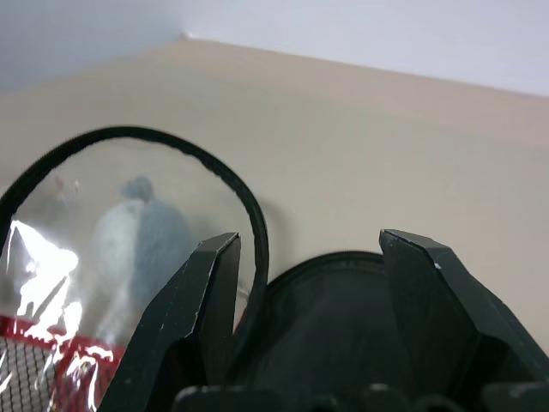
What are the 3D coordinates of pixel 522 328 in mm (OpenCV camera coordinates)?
(46, 22, 61)

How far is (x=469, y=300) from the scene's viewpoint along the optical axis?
0.064 metres

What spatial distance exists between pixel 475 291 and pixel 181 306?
58 mm

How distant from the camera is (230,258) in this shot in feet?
0.278

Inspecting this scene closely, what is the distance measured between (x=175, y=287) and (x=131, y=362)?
1.7 cm

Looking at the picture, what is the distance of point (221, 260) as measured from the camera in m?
0.078

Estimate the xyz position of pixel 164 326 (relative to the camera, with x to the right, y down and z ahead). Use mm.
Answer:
(-19, 22, 62)

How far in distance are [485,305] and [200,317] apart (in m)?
0.054

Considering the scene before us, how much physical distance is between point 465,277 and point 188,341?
56 mm

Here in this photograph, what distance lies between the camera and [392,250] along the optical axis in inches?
3.76

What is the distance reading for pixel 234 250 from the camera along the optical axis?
9.1 cm

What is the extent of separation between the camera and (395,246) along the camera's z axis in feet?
0.305

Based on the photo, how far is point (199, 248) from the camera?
3.27 inches

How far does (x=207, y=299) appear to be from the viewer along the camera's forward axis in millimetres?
67

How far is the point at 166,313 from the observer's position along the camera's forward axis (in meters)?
0.065

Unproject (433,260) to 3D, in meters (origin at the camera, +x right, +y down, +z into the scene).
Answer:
(0.036, 0.012, 0.073)
